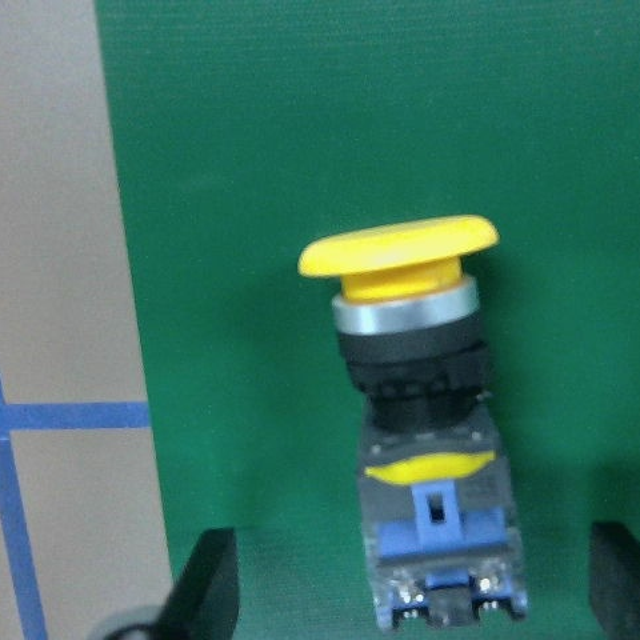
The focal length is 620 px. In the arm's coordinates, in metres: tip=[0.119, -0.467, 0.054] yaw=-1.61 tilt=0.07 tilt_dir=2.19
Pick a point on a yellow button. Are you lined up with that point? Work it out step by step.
Yellow button: pixel (410, 259)
Spot straight below the gripper: (409, 543)
Gap right in the image ~ 0.001 m
Gap up in the image ~ 0.075 m
Image right, in the arm's axes = (cos(yaw), sin(yaw)) = (cos(-1.61), sin(-1.61)) = (-0.039, -0.999)
Image up, in the arm's axes = (-sin(yaw), cos(yaw)) = (0.999, -0.039)
Move = gap right * image right + gap up * image up = 0.001 * (-0.039, -0.999) + 0.075 * (0.999, -0.039) = (0.075, -0.004) m
Goal = tip + move = (0.119, -0.467) + (0.075, -0.004) = (0.194, -0.471) m
Distance to move = sqrt(0.075**2 + (-0.004)**2) = 0.075 m
Lined up (within 0.02 m)? 0.075 >= 0.02, so no
